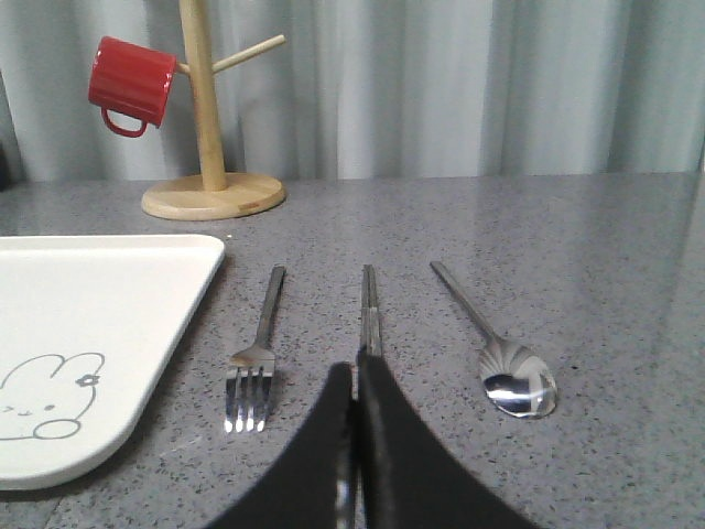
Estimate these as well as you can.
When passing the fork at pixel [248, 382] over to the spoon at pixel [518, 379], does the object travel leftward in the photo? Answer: no
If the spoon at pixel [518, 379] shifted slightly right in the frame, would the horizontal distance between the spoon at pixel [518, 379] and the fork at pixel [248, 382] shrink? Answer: no
